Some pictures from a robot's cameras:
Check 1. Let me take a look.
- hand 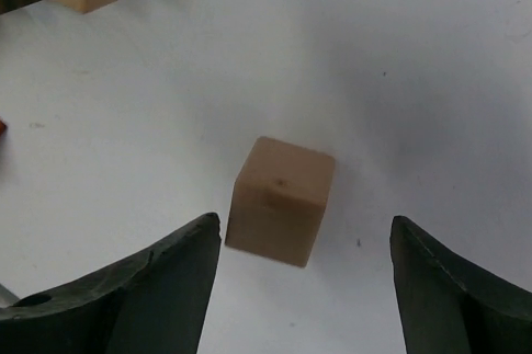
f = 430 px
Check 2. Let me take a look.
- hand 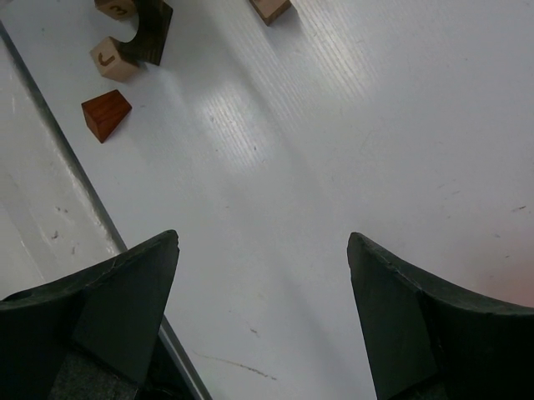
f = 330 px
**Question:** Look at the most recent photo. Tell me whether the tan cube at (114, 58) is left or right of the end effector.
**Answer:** Going by the photo, left.

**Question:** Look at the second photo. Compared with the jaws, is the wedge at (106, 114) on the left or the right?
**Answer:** Easy: left.

